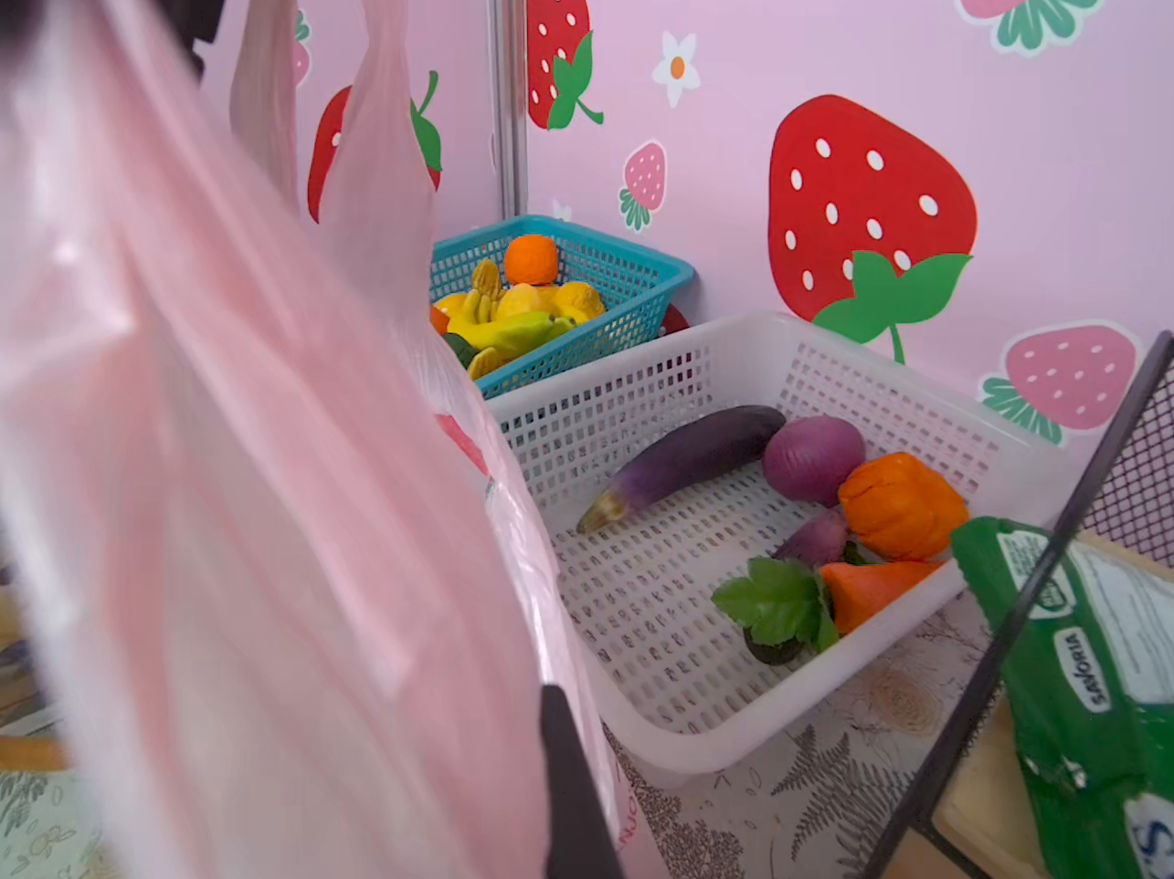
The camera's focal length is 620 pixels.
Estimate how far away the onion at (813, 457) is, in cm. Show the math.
Real span ≈ 6.1 cm
Edge pixels: (805, 500), (822, 416)
Apparent span = sqrt((822 - 805)^2 + (500 - 416)^2) = 86 px
Distance = focal length * real span / apparent span = 620 * 6.1 / 86 = 44.0 cm
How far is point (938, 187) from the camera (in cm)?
42.8
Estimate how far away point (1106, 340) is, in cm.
37.0
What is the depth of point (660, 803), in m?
0.326
